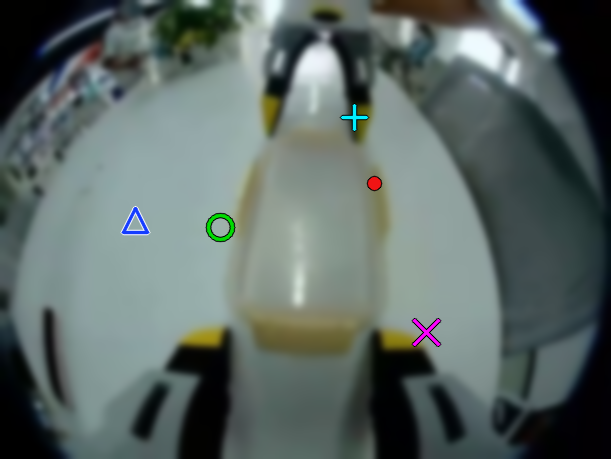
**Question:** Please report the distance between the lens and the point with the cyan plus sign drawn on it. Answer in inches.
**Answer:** Around 6.7 inches.

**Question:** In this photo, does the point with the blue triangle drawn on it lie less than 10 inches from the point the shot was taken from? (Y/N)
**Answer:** Y.

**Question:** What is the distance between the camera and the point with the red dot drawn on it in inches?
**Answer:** Around 7.1 inches.

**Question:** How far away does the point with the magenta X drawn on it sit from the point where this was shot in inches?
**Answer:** Around 4.7 inches.

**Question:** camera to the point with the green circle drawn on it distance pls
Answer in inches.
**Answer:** Around 6.2 inches.

